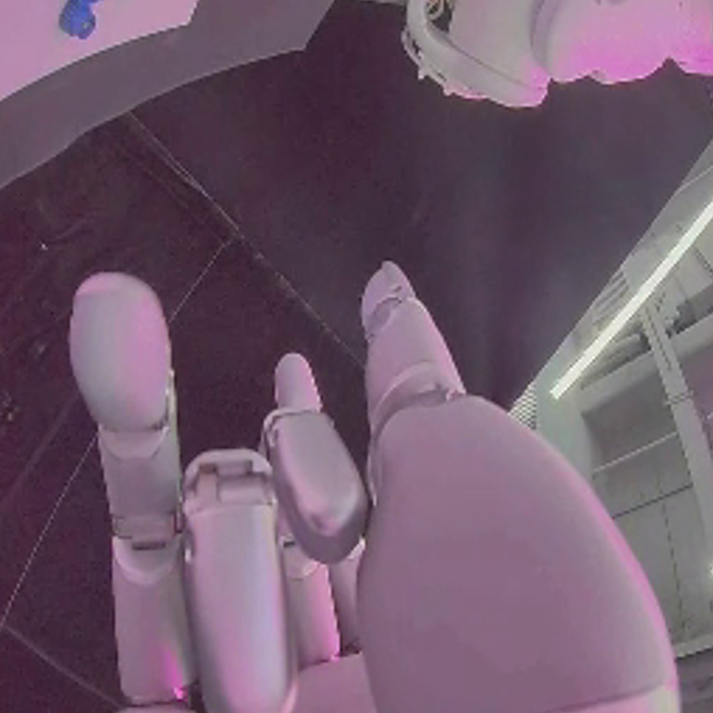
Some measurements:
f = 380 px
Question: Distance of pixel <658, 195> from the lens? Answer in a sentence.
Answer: The depth is 104.2 centimeters.

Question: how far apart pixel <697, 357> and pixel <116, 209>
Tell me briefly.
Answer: Roughly 340.8 centimeters.

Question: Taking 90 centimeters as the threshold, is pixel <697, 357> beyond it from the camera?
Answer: yes

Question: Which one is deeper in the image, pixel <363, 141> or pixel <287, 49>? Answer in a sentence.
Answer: Pixel <363, 141> is more distant.

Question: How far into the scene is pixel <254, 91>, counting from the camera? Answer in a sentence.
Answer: I'd estimate 81.8 centimeters.

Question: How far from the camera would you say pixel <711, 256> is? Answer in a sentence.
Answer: I'd estimate 228.7 centimeters.

